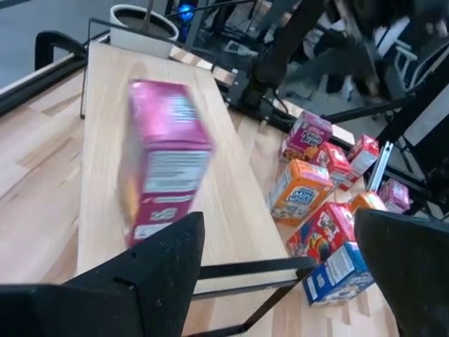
Would moving the gripper 2 in in its pointing direction leave it still before the pink box seen at 167,144? -> Yes.
Would moving the gripper 4 in in its pointing direction leave it still before the blue box seen at 340,279? -> Yes.
Would moving the gripper 6 in in its pointing direction leave it still before the orange box seen at 302,188? -> Yes.
Is the tool tip left of the blue box seen at 340,279? -> Yes.
The pink box seen at 167,144 is the target. How far do I shift sideways and vertically to align (inches)? Just the number. Count right and up as positive. -> [-2.4, +0.3]
For the next grasp on the orange box seen at 302,188, shift left or shift right? -> right
